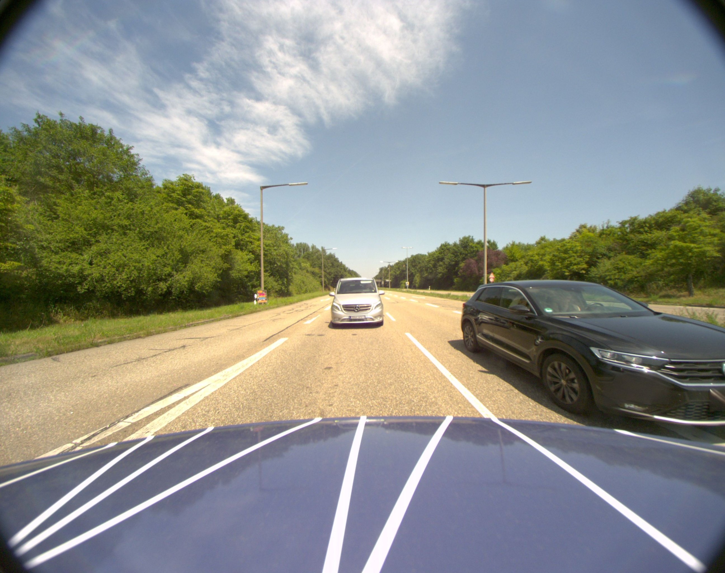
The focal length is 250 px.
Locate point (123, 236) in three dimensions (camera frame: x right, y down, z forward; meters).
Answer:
(-13.11, -2.89, 13.88)

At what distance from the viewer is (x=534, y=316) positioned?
4365mm

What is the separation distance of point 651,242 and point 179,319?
38284 millimetres

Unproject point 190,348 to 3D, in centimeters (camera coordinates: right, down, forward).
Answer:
(-489, 166, 716)

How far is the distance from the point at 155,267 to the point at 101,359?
27.8 feet

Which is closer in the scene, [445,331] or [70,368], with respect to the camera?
[70,368]

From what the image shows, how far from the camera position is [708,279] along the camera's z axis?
19704 mm

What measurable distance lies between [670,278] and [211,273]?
3513 cm

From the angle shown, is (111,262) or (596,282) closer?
(111,262)

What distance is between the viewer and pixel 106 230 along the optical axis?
12664mm

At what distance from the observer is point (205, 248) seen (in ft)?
53.9

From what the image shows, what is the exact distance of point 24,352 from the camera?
6147mm

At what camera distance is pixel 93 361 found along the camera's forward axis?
606 cm

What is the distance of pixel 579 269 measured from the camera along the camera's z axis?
27.7m

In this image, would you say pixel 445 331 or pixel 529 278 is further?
pixel 529 278

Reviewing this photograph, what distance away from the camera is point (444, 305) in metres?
18.0

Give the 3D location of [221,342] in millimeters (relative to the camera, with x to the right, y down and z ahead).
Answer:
(-4414, 1638, 7890)

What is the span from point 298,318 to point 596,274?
31.8 m

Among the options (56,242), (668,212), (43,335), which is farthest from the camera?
(668,212)

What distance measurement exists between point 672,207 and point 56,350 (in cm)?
4629

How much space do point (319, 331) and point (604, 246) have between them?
34631 millimetres

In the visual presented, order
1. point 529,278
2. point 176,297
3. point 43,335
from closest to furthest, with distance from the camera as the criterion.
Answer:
point 43,335 → point 176,297 → point 529,278

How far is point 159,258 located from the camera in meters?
14.0
